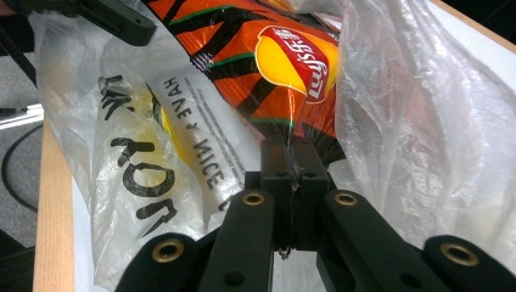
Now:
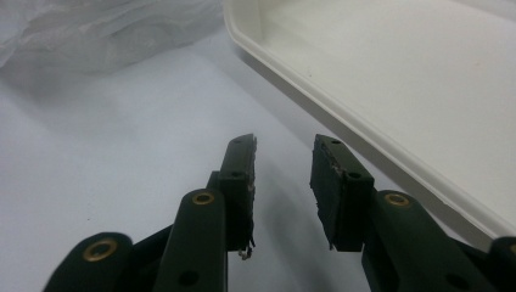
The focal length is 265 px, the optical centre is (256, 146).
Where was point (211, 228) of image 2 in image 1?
on the gripper
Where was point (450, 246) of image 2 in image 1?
on the gripper
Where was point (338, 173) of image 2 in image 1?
on the gripper
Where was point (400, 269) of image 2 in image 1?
on the gripper
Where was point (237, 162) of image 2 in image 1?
on the gripper
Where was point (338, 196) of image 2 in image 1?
on the gripper
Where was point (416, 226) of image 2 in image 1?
on the gripper
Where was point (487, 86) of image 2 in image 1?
out of view
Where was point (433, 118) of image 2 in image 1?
out of view
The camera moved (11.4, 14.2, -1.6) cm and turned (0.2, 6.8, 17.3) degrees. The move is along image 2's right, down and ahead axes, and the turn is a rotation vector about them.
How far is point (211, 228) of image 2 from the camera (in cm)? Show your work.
Same point in image 1: it moves with the camera, so can't triangulate
Estimated depth ≈ 6.0 cm
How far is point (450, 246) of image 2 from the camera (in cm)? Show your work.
Same point in image 1: it moves with the camera, so can't triangulate
Estimated depth ≈ 5.5 cm
